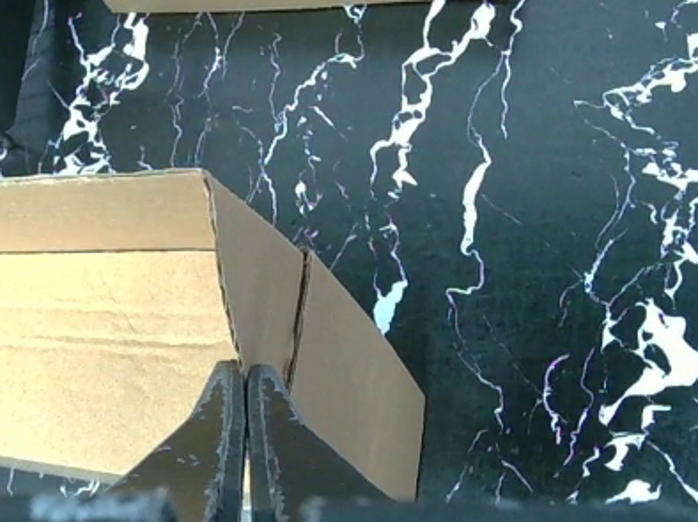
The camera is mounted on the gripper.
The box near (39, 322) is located 3 inches from the end effector's fingertips.
